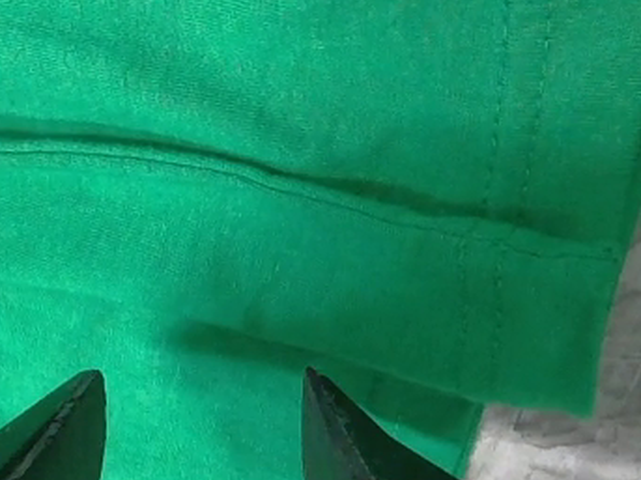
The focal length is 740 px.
<question>What's the depth to the point at (14,393)?</question>
<answer>Approximately 17.4 cm.</answer>
<question>How far back from the lens is the point at (314,150)?</question>
<answer>Approximately 13.4 cm.</answer>
<question>Which is farther from the spot the photo was taken from, the point at (576,0) or the point at (413,292)?</question>
<answer>The point at (413,292).</answer>
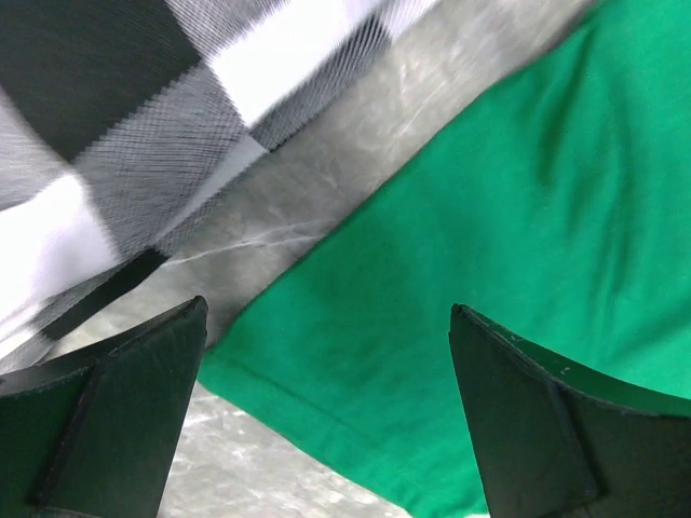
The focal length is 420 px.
<question>What's the depth to the point at (300,349)?</question>
<answer>Approximately 16.7 cm.</answer>
<question>How far back from the lens is the point at (225,202)?</question>
<answer>Approximately 14.0 cm.</answer>
<question>Which is farther from the spot the photo was taken from, the point at (40,55) or the point at (224,348)?</question>
<answer>The point at (224,348).</answer>
